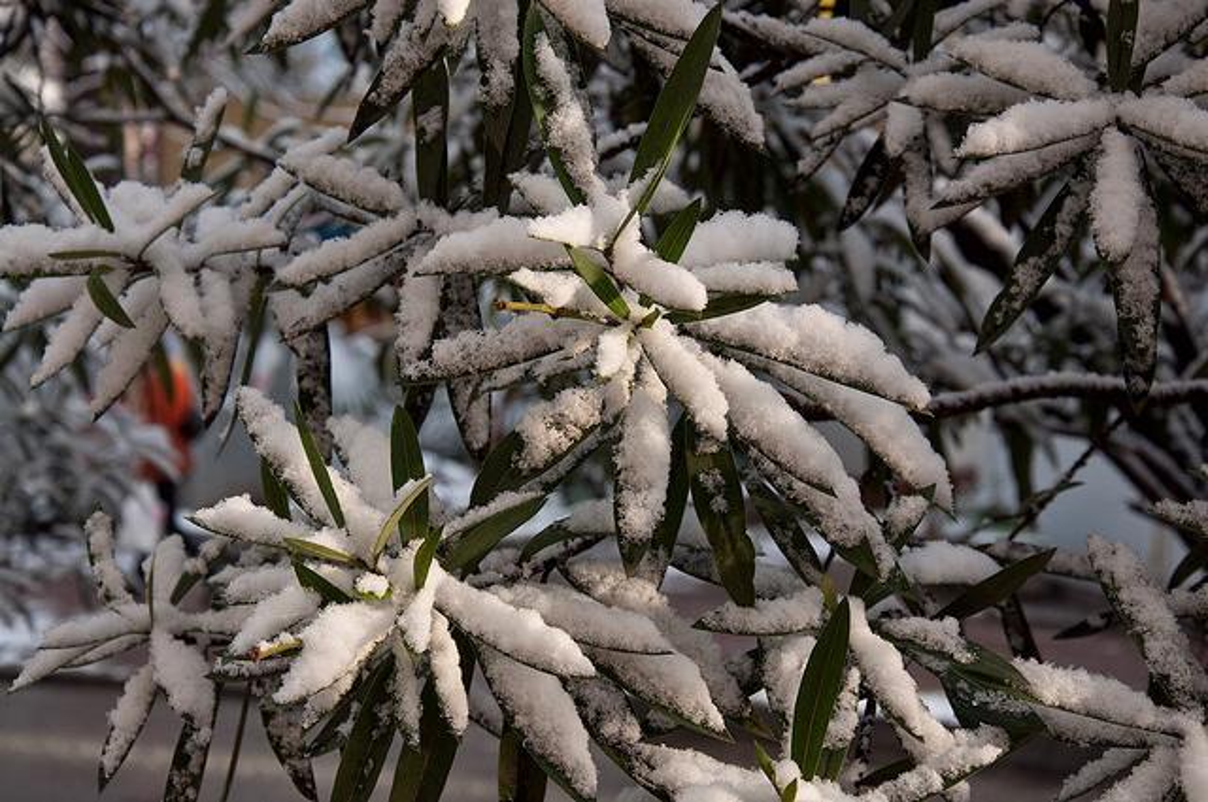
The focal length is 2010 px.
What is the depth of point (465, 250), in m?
0.87
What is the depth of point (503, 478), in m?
0.91
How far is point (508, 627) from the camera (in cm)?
84.3
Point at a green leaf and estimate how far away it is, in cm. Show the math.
Location: (506, 138)
Endpoints: (493, 206), (525, 2)
Size in pixels = sqrt((525 - 493)^2 + (206 - 2)^2) = 206 px
True size: about 10.4 cm
Depth = focal length * true size / size in pixels = 2010 * 10.4 / 206 = 101.5 cm
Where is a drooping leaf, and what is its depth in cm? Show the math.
Location: (721, 516)
Endpoints: (695, 427), (746, 604)
Size in pixels = sqrt((746 - 695)^2 + (604 - 427)^2) = 184 px
True size: about 8.3 cm
Depth = focal length * true size / size in pixels = 2010 * 8.3 / 184 = 90.7 cm
